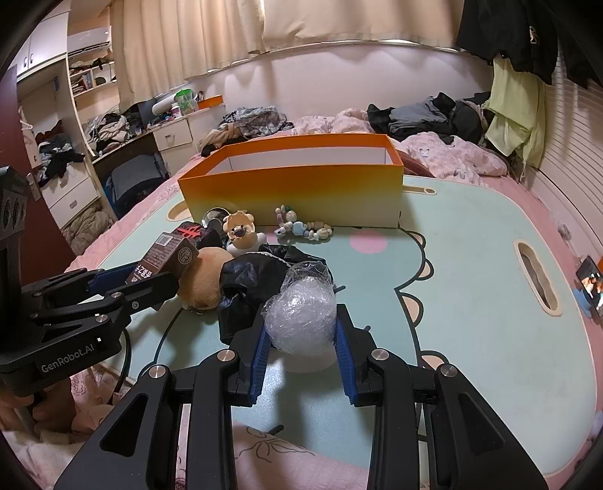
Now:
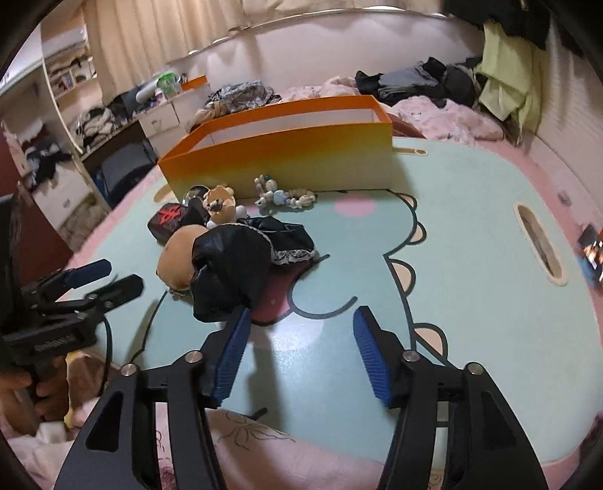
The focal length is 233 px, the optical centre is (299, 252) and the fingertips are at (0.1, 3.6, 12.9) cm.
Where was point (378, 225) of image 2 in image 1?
[390, 261]
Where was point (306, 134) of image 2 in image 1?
[323, 170]
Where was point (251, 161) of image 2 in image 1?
[270, 190]
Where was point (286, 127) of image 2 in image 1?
[304, 162]
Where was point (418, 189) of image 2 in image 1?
[426, 227]
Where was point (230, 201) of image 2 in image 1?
[250, 227]
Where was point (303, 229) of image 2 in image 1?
[324, 263]
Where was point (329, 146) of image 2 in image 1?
[345, 183]
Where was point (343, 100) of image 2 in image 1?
[357, 138]
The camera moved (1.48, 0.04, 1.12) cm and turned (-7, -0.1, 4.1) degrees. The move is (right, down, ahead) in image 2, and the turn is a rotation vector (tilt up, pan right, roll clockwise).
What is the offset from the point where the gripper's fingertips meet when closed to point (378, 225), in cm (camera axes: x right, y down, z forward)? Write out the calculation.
In image 1: (390, 261)
Lens distortion: too large to triangulate
Depth by eye: about 17.3 cm
Right of the camera: about 6.2 cm
Down from the camera: about -2.1 cm
From the fingertips = (right, down, depth) - fingertips = (6.2, -2.1, 17.3) - (0.1, 3.6, 12.9) = (6.1, -5.7, 4.4) cm
If I closed now, would that point be between the fingertips? no
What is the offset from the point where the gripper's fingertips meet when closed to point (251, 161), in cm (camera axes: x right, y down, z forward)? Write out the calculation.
In image 1: (270, 190)
Lens distortion: too large to triangulate
Depth by eye: about 19.7 cm
Right of the camera: about -4.4 cm
Down from the camera: about -8.4 cm
From the fingertips = (right, down, depth) - fingertips = (-4.4, -8.4, 19.7) - (0.1, 3.6, 12.9) = (-4.5, -12.0, 6.8) cm
If I closed now, would that point be between the fingertips? no
